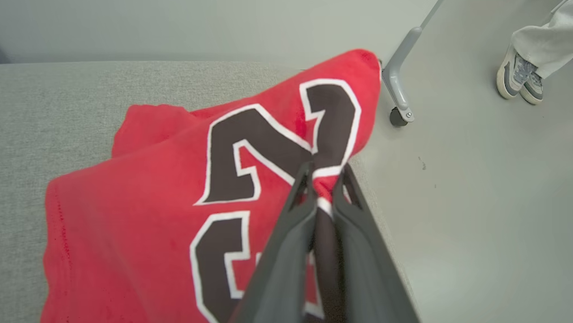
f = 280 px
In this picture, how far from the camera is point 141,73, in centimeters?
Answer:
32 cm, roughly.
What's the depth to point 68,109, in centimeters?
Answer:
Maybe 27 cm.
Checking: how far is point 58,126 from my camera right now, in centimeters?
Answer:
Estimated at 26 cm.
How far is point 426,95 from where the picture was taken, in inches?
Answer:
Somewhere near 38 in.
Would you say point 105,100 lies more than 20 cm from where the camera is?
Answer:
Yes
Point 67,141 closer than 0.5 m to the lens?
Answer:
Yes
